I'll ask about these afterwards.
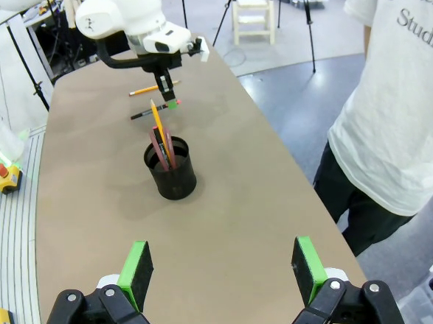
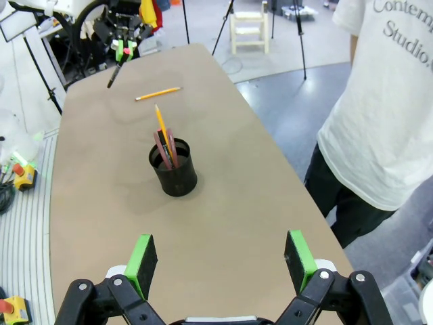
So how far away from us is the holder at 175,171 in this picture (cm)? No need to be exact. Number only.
46
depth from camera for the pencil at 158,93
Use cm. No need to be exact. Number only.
75
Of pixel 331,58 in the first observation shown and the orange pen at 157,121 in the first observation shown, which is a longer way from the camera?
pixel 331,58 in the first observation shown
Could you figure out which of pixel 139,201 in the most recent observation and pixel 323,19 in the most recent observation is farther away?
pixel 323,19 in the most recent observation
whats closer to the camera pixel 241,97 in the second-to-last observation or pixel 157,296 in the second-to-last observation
pixel 157,296 in the second-to-last observation
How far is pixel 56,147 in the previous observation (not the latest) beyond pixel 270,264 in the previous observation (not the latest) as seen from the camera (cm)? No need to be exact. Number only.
22
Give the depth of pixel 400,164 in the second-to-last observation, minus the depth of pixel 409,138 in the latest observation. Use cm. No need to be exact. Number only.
8
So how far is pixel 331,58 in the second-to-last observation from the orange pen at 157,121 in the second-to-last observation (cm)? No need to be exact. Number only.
261
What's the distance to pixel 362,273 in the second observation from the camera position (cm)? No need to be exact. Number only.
9
